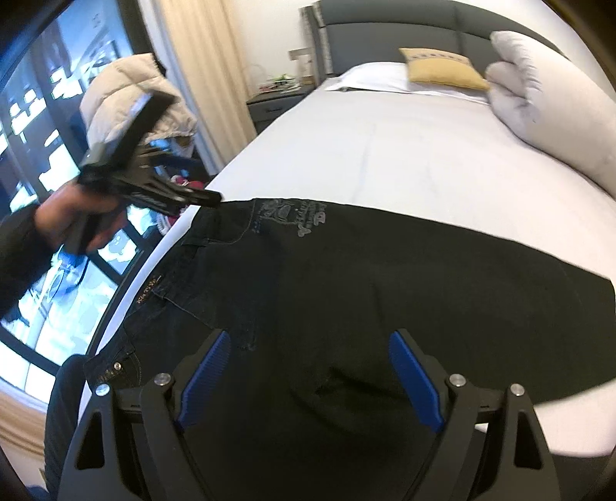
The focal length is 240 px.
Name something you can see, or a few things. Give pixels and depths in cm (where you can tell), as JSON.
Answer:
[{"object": "white bed", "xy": [404, 153], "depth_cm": 40.1}, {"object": "yellow cushion", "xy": [442, 69]}, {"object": "grey embroidered pocket", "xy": [292, 215], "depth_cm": 30.9}, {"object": "curtain", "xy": [203, 65]}, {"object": "cream jacket", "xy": [127, 89]}, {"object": "nightstand", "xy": [277, 100], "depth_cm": 123.2}]

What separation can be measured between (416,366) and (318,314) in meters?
0.14

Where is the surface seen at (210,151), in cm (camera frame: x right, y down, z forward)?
(-63.2, -73.4, 129.7)

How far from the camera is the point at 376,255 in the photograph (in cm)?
25.2

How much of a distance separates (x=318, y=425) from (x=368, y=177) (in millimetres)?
356

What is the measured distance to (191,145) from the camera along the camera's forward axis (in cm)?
89.9

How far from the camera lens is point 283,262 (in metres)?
0.27

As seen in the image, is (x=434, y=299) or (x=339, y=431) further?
(x=434, y=299)

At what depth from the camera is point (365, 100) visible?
696mm

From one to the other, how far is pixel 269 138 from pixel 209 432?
63.9 centimetres

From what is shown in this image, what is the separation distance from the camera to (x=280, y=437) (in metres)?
0.16

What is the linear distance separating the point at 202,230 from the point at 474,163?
50.9cm

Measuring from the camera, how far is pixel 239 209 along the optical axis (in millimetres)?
344

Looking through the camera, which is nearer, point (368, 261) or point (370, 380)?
point (370, 380)

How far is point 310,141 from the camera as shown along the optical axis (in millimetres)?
501

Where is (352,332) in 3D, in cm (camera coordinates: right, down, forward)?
(3.9, 5.7, 20.2)

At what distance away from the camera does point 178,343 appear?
0.22 meters

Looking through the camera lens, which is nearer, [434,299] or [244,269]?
[434,299]
